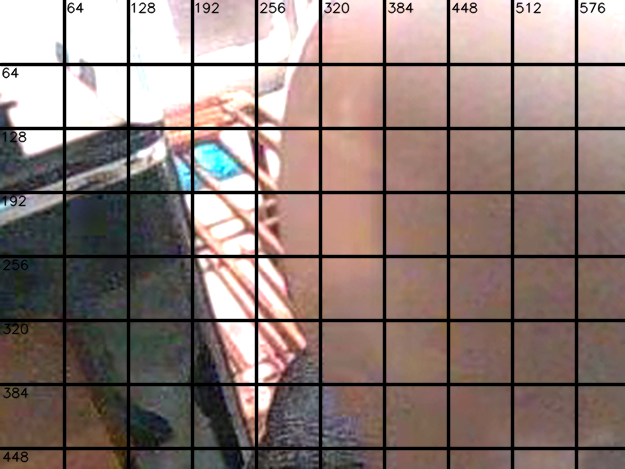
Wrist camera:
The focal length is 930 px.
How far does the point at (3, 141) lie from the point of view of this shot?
Around 481 millimetres
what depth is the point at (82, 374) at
Around 503 millimetres
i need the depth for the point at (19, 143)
Around 475 millimetres
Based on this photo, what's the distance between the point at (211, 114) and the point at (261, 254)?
Around 290 millimetres
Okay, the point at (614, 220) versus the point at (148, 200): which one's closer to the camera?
The point at (614, 220)
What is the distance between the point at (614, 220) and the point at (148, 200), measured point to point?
Around 427 millimetres
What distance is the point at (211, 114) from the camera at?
Around 1071 millimetres
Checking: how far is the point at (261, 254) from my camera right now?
Around 832 millimetres
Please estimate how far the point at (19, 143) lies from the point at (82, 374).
Around 124 millimetres
